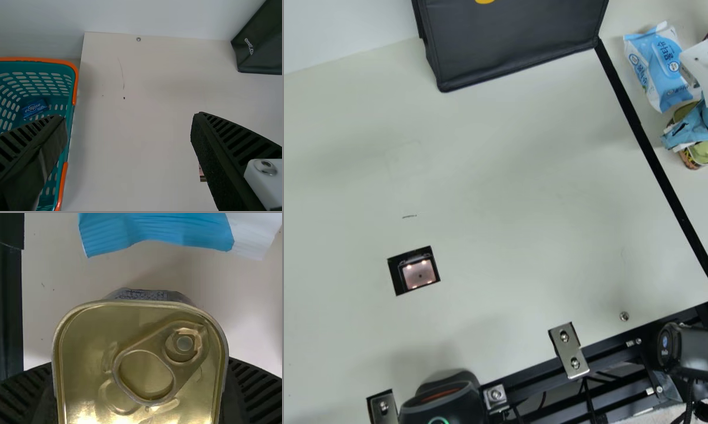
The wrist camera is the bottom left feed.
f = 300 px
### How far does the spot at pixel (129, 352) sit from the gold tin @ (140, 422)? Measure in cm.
2.3cm.

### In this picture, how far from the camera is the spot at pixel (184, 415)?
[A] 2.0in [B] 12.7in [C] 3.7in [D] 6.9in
C

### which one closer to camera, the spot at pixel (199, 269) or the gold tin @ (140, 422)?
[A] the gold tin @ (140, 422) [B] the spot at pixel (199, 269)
A

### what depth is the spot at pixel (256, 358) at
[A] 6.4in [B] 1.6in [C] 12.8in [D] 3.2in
A

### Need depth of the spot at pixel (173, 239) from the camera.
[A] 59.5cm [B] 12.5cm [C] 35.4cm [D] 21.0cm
B

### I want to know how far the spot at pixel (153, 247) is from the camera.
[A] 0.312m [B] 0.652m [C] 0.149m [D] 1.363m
C

